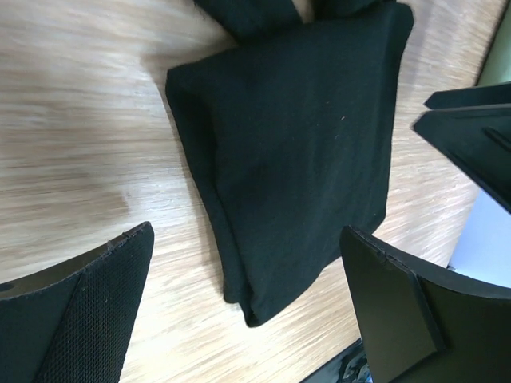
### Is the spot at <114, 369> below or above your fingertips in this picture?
Below

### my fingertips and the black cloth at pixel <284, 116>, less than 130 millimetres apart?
Yep

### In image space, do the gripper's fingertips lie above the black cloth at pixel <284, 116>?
Nope

